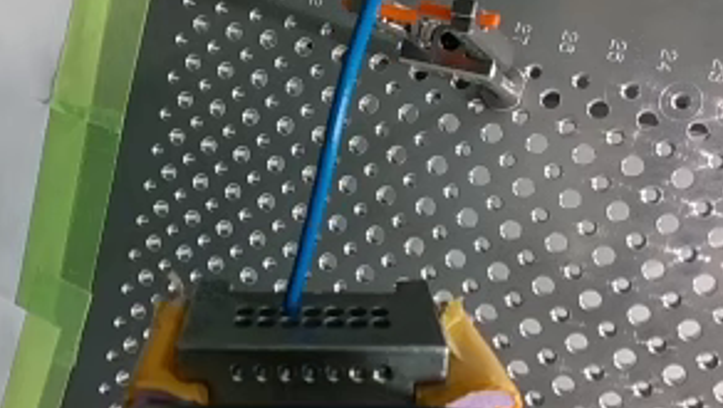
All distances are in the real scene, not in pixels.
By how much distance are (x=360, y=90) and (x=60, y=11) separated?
0.185 m

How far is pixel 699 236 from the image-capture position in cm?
32.0

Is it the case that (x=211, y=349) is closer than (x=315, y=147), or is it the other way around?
(x=211, y=349)

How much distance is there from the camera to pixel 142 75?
398mm

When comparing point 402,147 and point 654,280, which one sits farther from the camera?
point 402,147

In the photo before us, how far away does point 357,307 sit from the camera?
0.131 m

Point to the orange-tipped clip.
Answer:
[441, 28]

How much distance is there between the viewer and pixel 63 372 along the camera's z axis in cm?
41.9

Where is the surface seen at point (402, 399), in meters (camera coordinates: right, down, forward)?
(0.007, 0.032, 0.121)

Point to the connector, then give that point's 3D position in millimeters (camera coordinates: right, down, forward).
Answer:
(313, 335), at (-8, 22, 122)

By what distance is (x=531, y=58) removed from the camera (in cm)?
33.8

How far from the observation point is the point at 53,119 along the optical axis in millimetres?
416

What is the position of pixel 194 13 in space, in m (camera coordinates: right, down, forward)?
(-0.087, -0.100, 0.387)

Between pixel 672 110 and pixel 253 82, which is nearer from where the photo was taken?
pixel 672 110

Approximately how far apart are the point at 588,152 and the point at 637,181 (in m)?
0.023

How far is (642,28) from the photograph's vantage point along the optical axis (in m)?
0.325

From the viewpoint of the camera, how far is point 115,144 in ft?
1.325

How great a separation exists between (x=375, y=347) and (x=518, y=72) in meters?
0.237

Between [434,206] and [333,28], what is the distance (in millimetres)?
100
